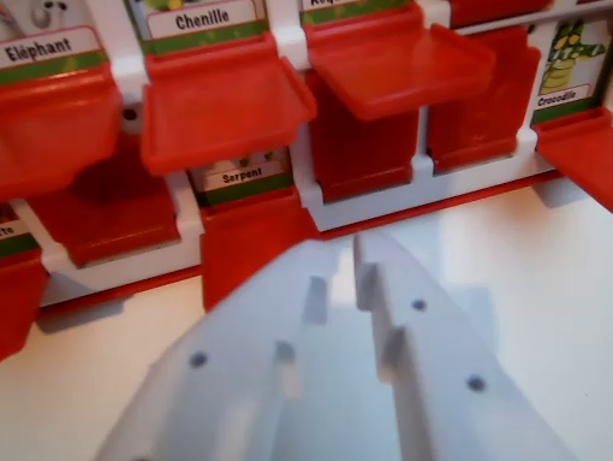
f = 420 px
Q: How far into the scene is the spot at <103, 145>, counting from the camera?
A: 6.1 cm.
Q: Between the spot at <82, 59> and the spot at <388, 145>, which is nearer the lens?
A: The spot at <82, 59>.
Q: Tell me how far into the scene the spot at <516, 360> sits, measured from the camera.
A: 13.3 cm.
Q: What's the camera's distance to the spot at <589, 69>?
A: 11.5 cm.
